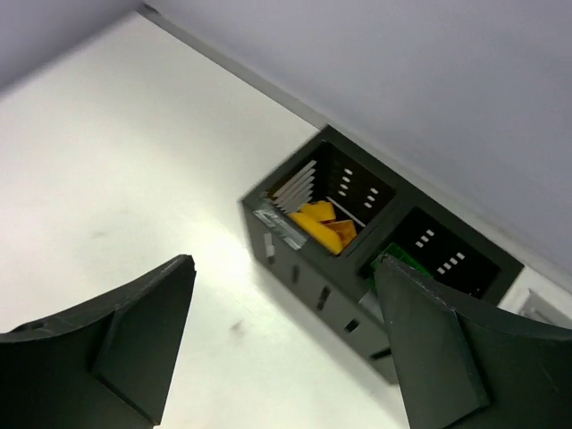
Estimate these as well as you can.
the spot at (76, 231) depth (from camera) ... 16 in
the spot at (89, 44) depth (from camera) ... 21 in
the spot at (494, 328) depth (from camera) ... 3 in
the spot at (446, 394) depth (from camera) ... 3 in
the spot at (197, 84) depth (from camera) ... 20 in
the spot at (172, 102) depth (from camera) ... 19 in
